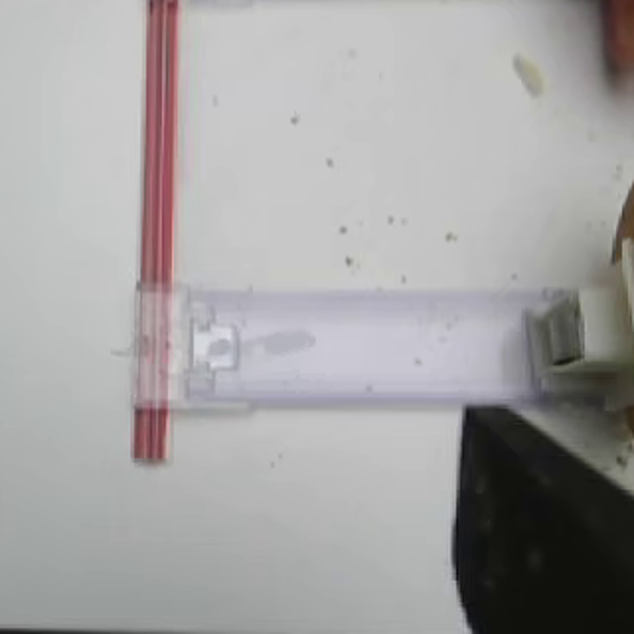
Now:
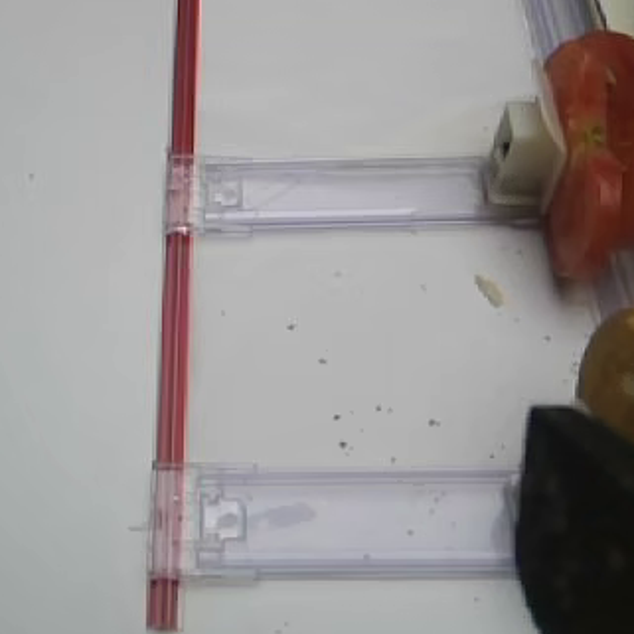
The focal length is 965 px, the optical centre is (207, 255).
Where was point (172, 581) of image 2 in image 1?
[160, 411]
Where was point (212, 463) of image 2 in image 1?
[202, 284]
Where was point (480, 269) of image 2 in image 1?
[521, 48]
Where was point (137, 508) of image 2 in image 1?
[120, 331]
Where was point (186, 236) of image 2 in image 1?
[172, 2]
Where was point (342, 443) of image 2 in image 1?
[348, 259]
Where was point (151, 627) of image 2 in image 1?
[137, 458]
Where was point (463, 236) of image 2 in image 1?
[504, 4]
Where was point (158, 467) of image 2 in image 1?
[143, 288]
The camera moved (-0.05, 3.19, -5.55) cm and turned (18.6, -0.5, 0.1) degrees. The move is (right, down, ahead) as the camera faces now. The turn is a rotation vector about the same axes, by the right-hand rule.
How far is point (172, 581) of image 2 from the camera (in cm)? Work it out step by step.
In image 1: (160, 411)
Lens distortion: small
With the camera's turn undone = (160, 411) rotated by (-18.6, 0.5, -0.1) degrees = (164, 763)
Disparity in y = 763 - 581 = 182 px
Pixels from centre = 763 - 255 = 508 px
Depth = (focal length * move down - pixels from centre * move ahead) / disparity = (965 * 3.19 - 508 * (-5.55)) / 182 = (3078.35 - (-2819.4)) / 182 = 5897.75 / 182 = 32.4 cm
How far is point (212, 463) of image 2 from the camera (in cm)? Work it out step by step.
In image 1: (202, 284)
Lens distortion: small
With the camera's turn undone = (202, 284) rotated by (-18.6, 0.5, -0.1) degrees = (211, 612)
Disparity in y = 612 - 463 = 149 px
Pixels from centre = 612 - 255 = 357 px
Depth = (focal length * move down - pixels from centre * move ahead) / disparity = (965 * 3.19 - 357 * (-5.55)) / 149 = (3078.35 - (-1981.35)) / 149 = 5059.7 / 149 = 34.0 cm
